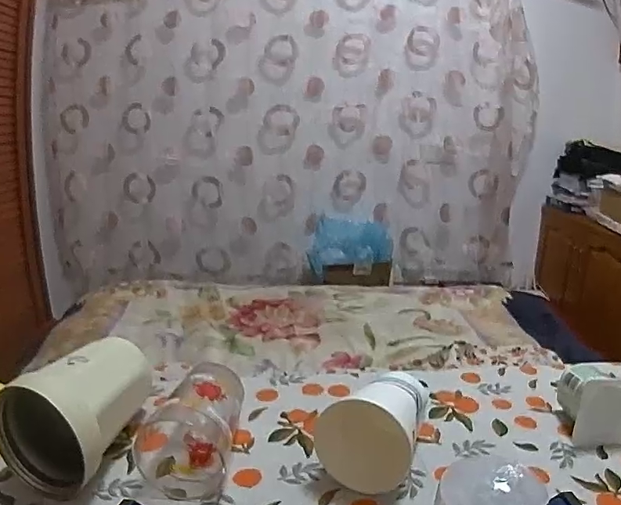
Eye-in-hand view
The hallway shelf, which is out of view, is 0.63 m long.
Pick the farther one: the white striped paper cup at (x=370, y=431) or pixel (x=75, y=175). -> Pixel (x=75, y=175), I'd say.
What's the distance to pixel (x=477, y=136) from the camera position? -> Roughly 2.15 m.
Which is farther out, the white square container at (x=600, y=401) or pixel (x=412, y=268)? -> The more distant is pixel (x=412, y=268).
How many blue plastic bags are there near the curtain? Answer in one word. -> One
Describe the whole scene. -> Several cups and containers lie on a white cloth printed with oranges and leaves. Behind them is a bed with a floral cover, and a pale curtain patterned with rings and dots hangs at the back. A wooden cabinet with things piled on top stands on the right.
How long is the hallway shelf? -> 0.63 m
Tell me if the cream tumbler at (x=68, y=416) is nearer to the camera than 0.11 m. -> no
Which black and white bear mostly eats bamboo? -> The giant panda
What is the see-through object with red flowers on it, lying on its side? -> It is a clear drinking glass decorated with red flowers.
